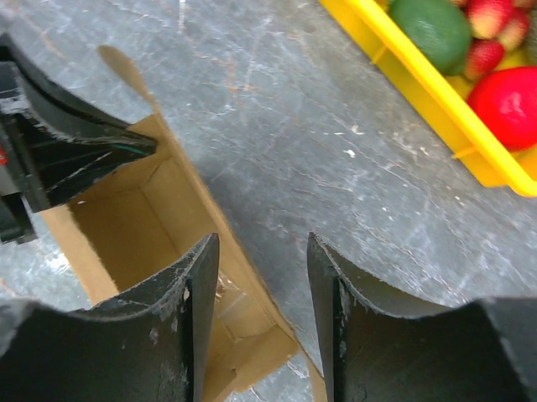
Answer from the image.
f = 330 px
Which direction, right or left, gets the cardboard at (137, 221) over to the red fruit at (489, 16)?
Right.
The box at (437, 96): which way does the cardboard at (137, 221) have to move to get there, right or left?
Right.
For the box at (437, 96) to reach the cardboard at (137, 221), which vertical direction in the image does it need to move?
Down.
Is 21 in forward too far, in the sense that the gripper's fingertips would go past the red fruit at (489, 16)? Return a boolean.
True
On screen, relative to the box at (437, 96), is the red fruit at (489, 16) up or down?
Up.
